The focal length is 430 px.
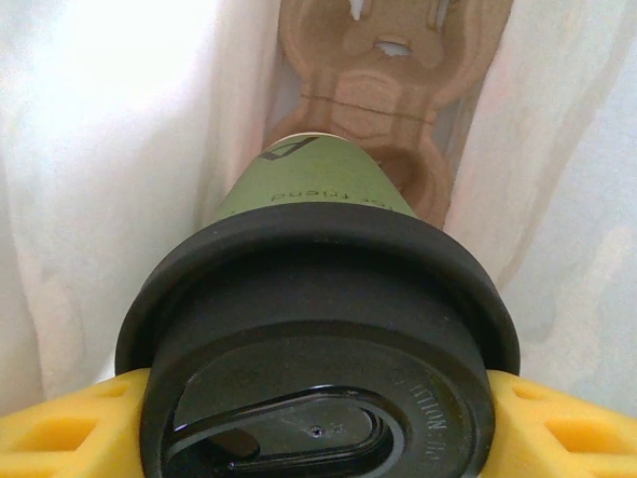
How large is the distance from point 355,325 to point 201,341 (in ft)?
0.079

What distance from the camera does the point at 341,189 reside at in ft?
0.310

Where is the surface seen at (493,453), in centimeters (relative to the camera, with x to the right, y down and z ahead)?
(3.4, 4.2, 8.3)

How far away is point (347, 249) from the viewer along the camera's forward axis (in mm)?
75

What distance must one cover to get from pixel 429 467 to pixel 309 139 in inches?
4.22

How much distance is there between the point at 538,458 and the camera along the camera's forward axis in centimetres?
6.6

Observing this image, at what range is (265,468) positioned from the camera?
0.088 metres

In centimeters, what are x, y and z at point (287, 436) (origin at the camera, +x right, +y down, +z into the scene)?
(-0.6, 3.9, 8.3)

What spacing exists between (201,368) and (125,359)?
29 millimetres

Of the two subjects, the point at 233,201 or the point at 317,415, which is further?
the point at 233,201

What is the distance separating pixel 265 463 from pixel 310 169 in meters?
0.069

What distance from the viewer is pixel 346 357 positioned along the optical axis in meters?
0.069

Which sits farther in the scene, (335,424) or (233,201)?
(233,201)

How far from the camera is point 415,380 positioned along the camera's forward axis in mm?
72

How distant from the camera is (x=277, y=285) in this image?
7.0 centimetres

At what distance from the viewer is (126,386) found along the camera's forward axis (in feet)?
0.267

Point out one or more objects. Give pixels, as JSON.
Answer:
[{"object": "pulp carrier", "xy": [383, 65]}]
